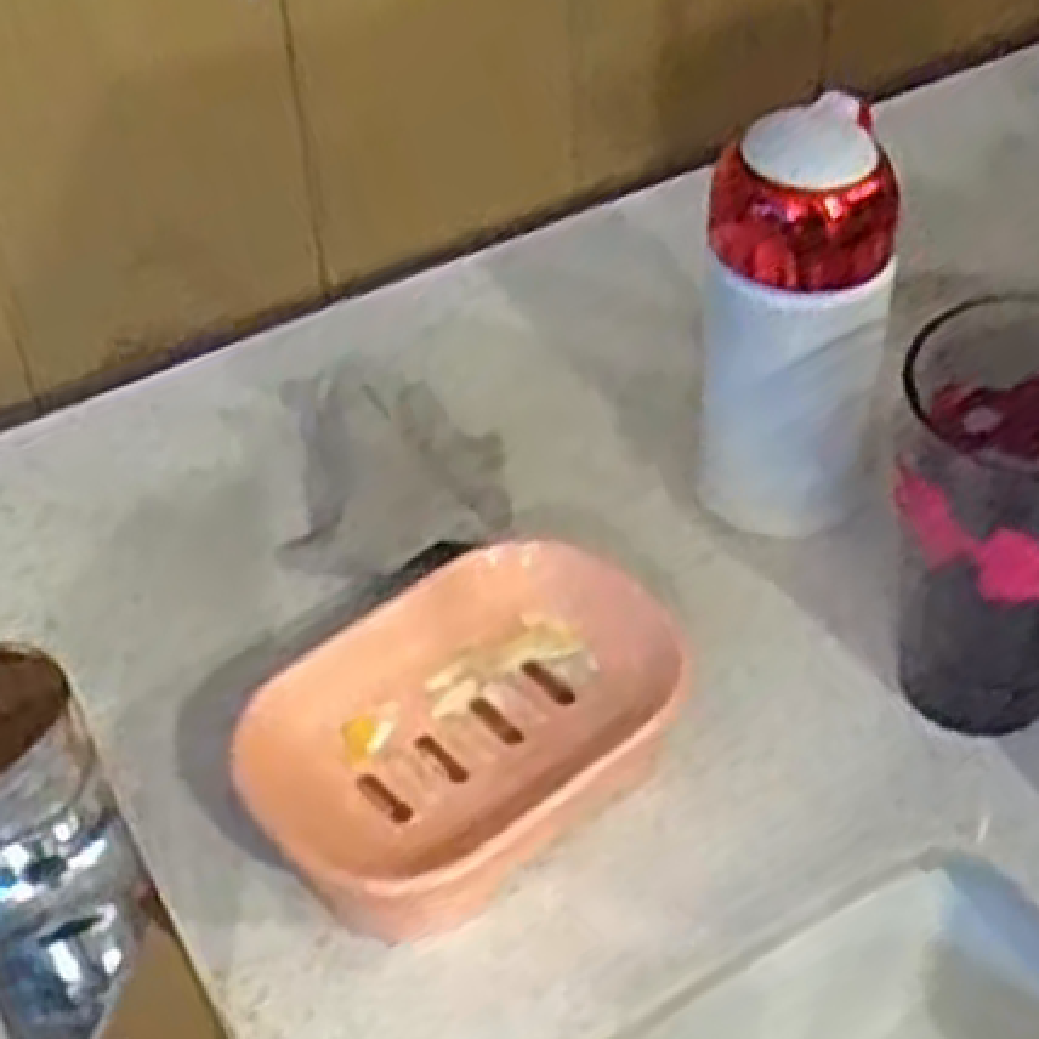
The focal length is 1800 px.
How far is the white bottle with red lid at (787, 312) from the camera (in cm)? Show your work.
Endpoints: (823, 92), (804, 537)
Actual size ≈ 16.0 cm
Size in pixels = sqrt((823 - 804)^2 + (537 - 92)^2) = 445 px
Depth = focal length * actual size / size in pixels = 1800 * 16.0 / 445 = 64.7 cm
